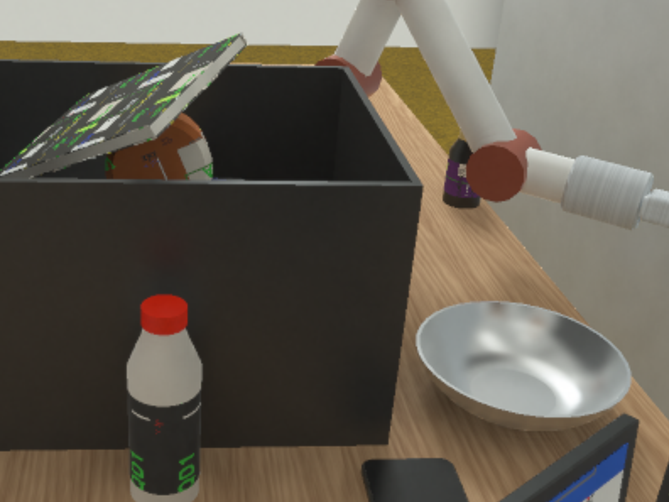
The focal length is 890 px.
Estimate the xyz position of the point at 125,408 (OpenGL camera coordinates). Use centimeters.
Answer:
(-15.6, -11.7, -65.1)

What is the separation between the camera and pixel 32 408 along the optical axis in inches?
25.16

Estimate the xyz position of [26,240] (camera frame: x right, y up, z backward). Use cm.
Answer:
(-20.7, 0.7, -57.9)

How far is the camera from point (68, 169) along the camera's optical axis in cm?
86.4

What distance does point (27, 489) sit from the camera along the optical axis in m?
0.62

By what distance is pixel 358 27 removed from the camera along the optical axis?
0.98 metres

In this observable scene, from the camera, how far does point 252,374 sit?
65.5 centimetres

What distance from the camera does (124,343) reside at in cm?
62.6

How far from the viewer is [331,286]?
63.1 cm

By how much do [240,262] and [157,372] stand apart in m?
0.10

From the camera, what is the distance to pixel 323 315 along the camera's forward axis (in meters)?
0.64

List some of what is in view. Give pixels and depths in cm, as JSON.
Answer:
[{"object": "bottle", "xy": [164, 408], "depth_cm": 57.5}, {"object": "bowl", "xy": [522, 365], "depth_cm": 81.6}, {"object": "book", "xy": [124, 112], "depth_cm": 65.5}]
